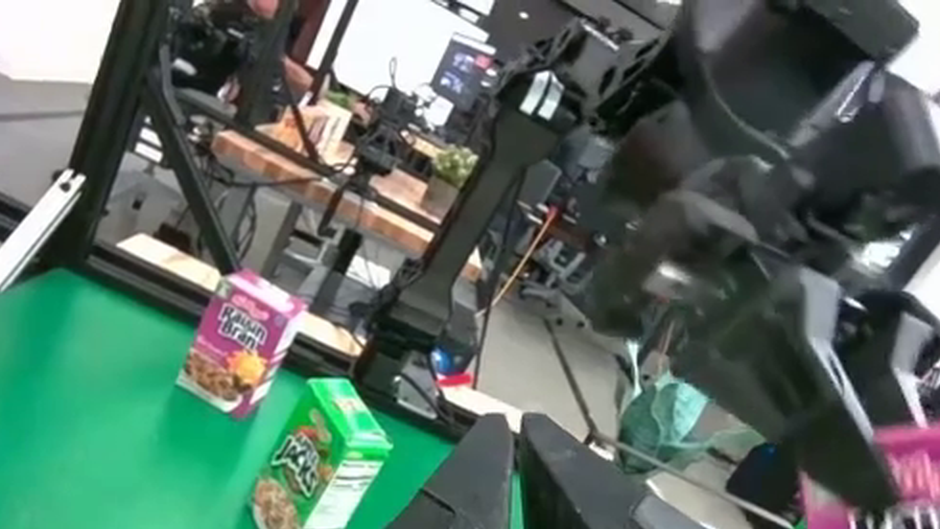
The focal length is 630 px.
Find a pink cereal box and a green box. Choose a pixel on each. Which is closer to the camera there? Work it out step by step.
Pink cereal box: at (250, 319), depth ≈ 55.8 cm
Green box: at (330, 453), depth ≈ 43.3 cm
Compare the depths: 43.3 < 55.8
Answer: green box
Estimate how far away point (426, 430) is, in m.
0.752
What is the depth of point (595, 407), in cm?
340.6
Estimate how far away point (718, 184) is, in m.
0.261
